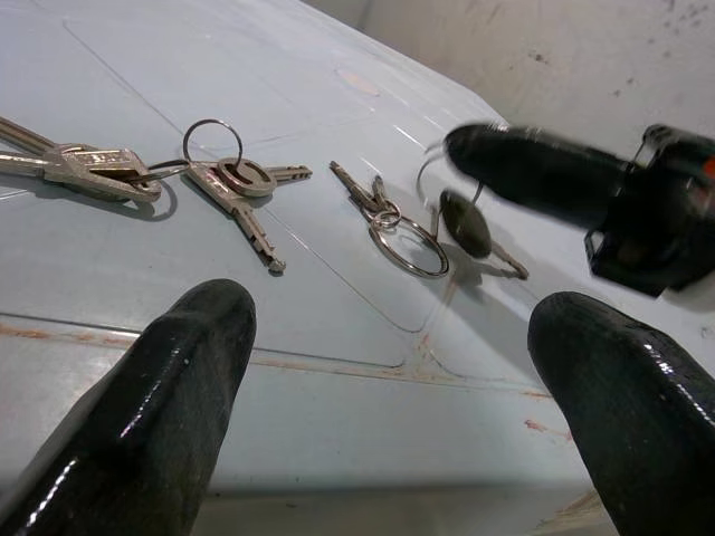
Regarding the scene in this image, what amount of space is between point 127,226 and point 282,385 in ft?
0.212

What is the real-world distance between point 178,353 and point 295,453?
46mm

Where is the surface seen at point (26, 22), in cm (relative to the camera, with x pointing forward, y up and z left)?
(19.0, 10.5, 14.3)

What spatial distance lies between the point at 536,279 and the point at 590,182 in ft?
0.301

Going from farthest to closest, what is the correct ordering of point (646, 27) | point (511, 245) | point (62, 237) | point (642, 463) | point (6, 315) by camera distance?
point (646, 27) > point (511, 245) > point (62, 237) > point (6, 315) > point (642, 463)

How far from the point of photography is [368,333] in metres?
0.144

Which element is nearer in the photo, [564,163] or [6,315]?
[6,315]

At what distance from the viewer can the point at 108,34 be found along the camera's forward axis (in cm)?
22.4

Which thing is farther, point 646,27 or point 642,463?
point 646,27

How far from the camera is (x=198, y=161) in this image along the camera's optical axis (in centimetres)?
16.4

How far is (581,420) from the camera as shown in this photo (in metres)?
0.083

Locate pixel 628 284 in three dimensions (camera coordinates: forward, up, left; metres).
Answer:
(0.179, -0.006, -0.105)

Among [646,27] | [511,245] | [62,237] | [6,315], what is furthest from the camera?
[646,27]

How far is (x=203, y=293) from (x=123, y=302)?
0.035 m

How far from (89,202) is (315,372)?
8.0cm

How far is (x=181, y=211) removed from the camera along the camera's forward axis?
0.474 feet

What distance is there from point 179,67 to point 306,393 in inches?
7.84

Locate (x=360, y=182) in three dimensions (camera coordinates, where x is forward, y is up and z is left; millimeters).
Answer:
(234, 45, 1)

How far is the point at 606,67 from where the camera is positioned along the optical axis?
31.95 inches

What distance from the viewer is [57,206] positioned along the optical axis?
4.74 inches

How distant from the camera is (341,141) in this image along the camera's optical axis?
0.882 feet

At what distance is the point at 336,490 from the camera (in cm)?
10.1

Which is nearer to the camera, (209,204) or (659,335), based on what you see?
(659,335)
